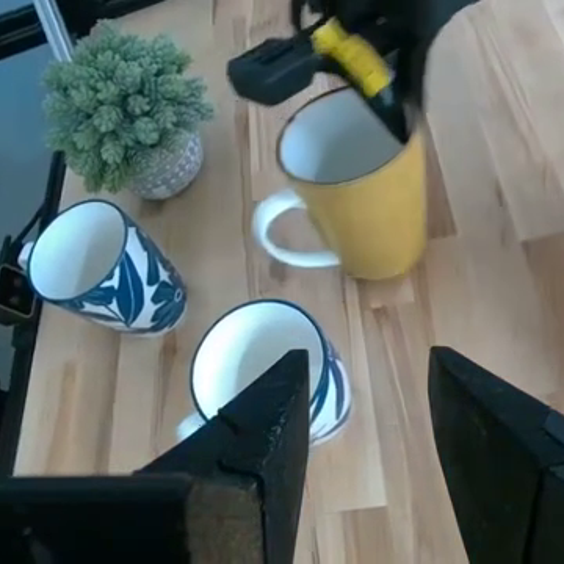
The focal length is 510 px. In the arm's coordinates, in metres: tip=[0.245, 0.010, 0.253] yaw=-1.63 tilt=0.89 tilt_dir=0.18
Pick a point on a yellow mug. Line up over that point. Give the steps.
Yellow mug: at (342, 143)
Going straight down, the gripper lands at: (453, 497)
Error right in the image ≈ -0.043 m
Error up in the image ≈ 0.219 m
Image right, in the arm's axes = (cos(yaw), sin(yaw)) = (cos(-1.63), sin(-1.63)) = (-0.059, -0.998)
Image up, in the arm's axes = (-sin(yaw), cos(yaw)) = (0.998, -0.059)
Move = error right × image right + error up × image up = -0.043 × (-0.059, -0.998) + 0.219 × (0.998, -0.059) = (0.221, 0.030) m
Target = tip + move = (0.245, 0.010) + (0.221, 0.030) = (0.466, 0.040) m
Length of the move = √(0.221² + 0.030²) = 0.223 m
Lined up already (within 0.02 m)? 0.223 ≥ 0.02, so no
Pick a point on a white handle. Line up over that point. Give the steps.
White handle: at (284, 201)
Going straight down, the gripper lands at: (453, 497)
Error right in the image ≈ -0.081 m
Error up in the image ≈ 0.171 m
Image right, in the arm's axes = (cos(yaw), sin(yaw)) = (cos(-1.63), sin(-1.63)) = (-0.059, -0.998)
Image up, in the arm's axes = (-sin(yaw), cos(yaw)) = (0.998, -0.059)
Move = error right × image right + error up × image up = -0.081 × (-0.059, -0.998) + 0.171 × (0.998, -0.059) = (0.175, 0.071) m
Target = tip + move = (0.245, 0.010) + (0.175, 0.071) = (0.420, 0.081) m
Length of the move = √(0.175² + 0.071²) = 0.189 m
Lined up already (within 0.02 m)? 0.189 ≥ 0.02, so no
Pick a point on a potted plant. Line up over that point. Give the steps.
Potted plant: at (127, 108)
Going straight down, the gripper lands at: (453, 497)
Error right in the image ≈ -0.223 m
Error up in the image ≈ 0.294 m
Image right, in the arm's axes = (cos(yaw), sin(yaw)) = (cos(-1.63), sin(-1.63)) = (-0.059, -0.998)
Image up, in the arm's axes = (-sin(yaw), cos(yaw)) = (0.998, -0.059)
Move = error right × image right + error up × image up = -0.223 × (-0.059, -0.998) + 0.294 × (0.998, -0.059) = (0.307, 0.205) m
Target = tip + move = (0.245, 0.010) + (0.307, 0.205) = (0.552, 0.215) m
Length of the move = √(0.307² + 0.205²) = 0.369 m
Lined up already (within 0.02 m)? 0.369 ≥ 0.02, so no
